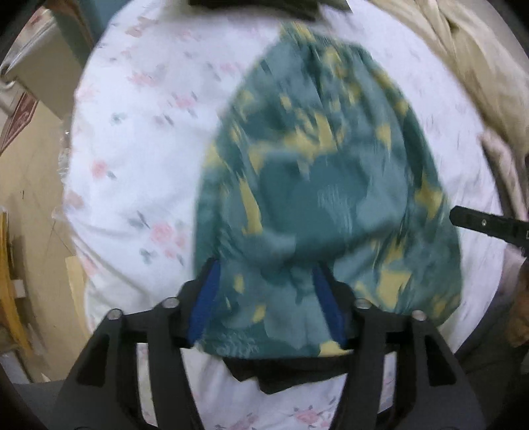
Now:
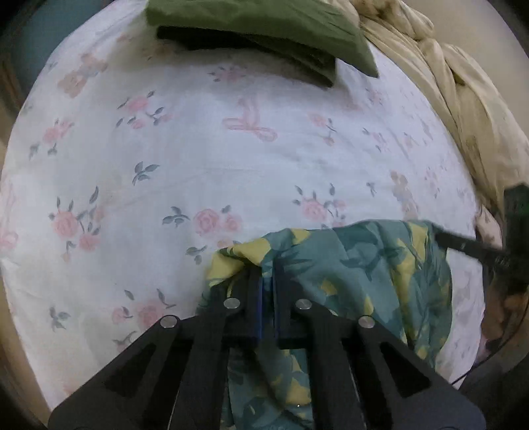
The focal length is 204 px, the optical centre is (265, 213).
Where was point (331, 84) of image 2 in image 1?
[312, 19]
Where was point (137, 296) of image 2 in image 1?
[179, 98]
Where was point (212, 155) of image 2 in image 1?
[230, 47]
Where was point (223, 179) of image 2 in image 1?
[236, 55]
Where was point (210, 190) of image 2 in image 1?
[229, 58]
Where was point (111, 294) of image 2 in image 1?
[163, 100]
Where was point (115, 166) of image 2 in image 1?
[173, 55]
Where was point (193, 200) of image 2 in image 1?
[219, 62]
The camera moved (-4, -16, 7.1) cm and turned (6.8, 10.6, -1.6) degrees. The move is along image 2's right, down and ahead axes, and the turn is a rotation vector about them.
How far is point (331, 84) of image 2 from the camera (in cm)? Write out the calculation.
Match in image 1: (312, 19)
Lens distortion: too large to triangulate
Estimated depth ≈ 24.0 cm
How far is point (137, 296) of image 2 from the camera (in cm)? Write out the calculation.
Match in image 1: (179, 98)
Lens distortion: too large to triangulate
Estimated depth ≈ 10.4 cm
